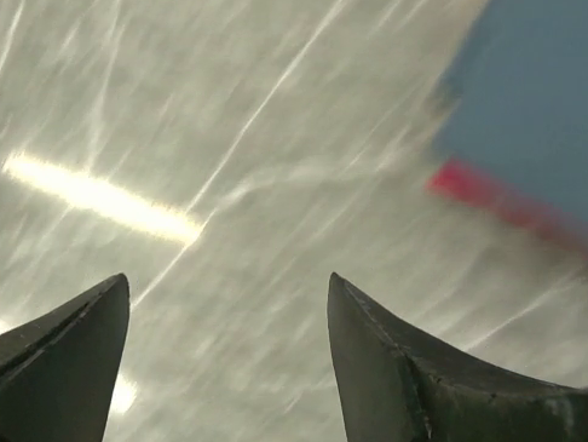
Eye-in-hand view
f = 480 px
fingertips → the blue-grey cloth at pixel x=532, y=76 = 340 mm
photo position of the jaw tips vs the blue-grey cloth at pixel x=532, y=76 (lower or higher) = lower
